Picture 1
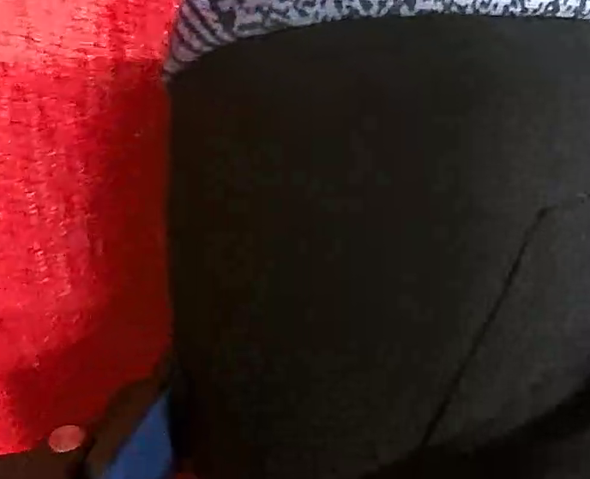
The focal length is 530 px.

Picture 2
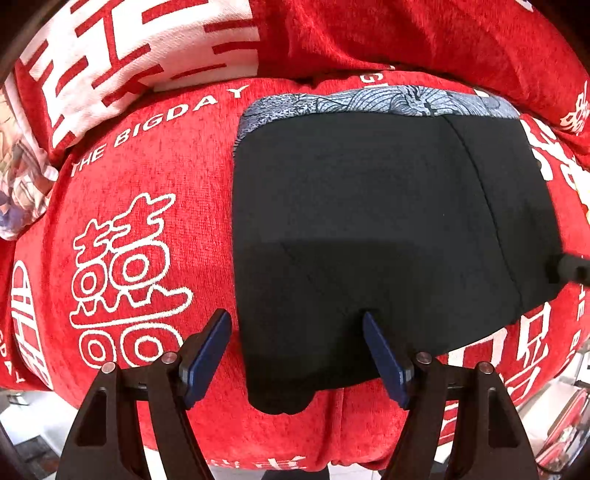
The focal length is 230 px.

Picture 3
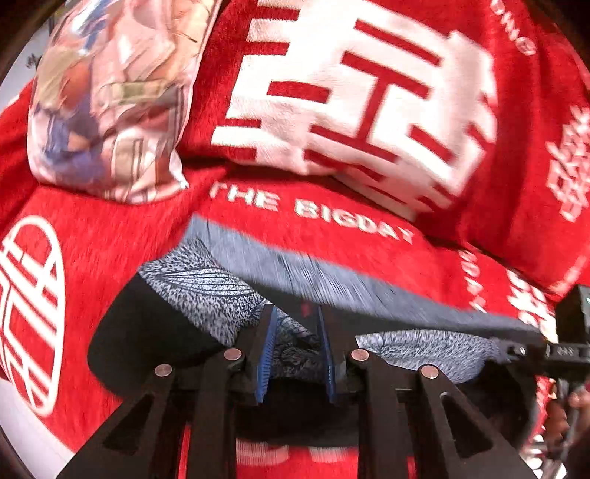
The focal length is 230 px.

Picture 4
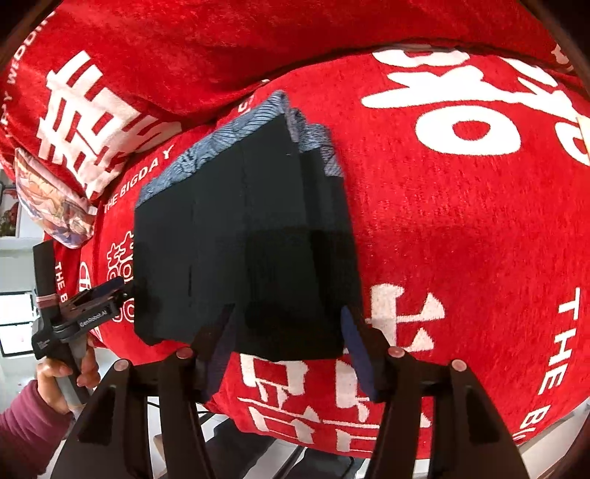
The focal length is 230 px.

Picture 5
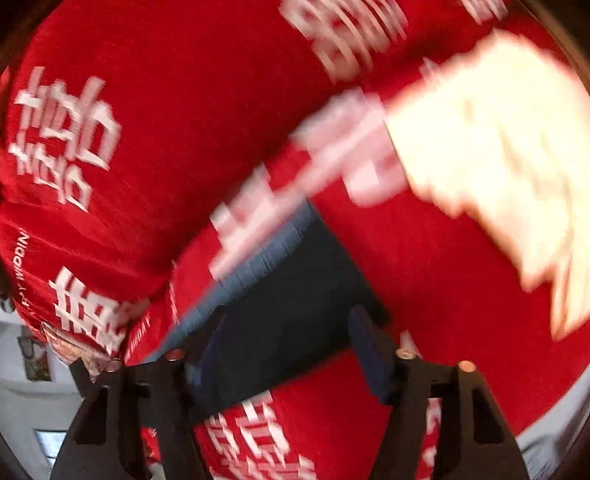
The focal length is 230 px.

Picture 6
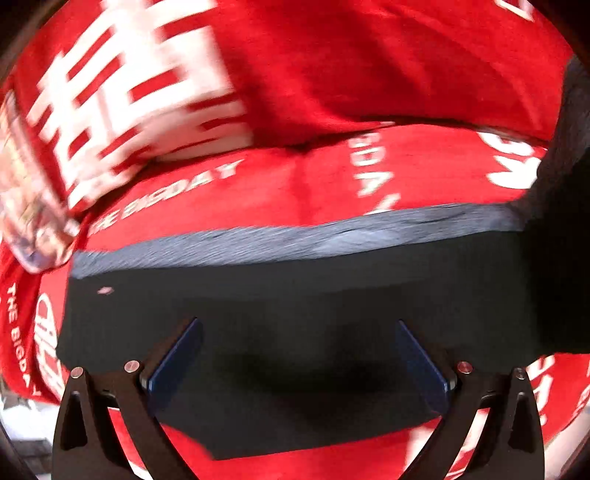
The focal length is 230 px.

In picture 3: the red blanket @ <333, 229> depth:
29.8cm
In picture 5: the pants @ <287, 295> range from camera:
24.9cm
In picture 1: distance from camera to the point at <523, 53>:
7.2cm
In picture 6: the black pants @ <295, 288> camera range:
19.5cm
